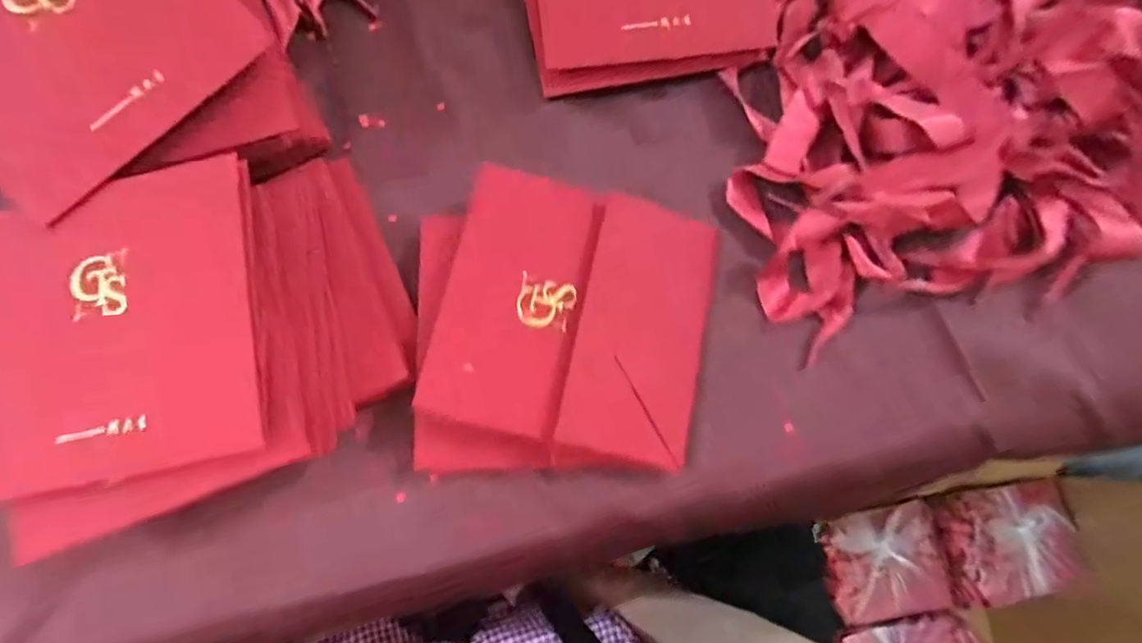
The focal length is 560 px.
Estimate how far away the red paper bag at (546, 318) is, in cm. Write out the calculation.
Edges: (509, 168), (509, 469)
Physical span: about 16.0 cm
Span in pixels = 469 - 168 = 301 px
Depth = focal length * physical span / span in pixels = 560 * 16.0 / 301 = 29.8 cm
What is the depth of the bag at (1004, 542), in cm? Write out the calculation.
Edges: (946, 557), (1074, 525)
Physical span: about 17.4 cm
Span in pixels = sqrt((1074 - 946)^2 + (557 - 525)^2) = 132 px
Depth = focal length * physical span / span in pixels = 560 * 17.4 / 132 = 73.8 cm
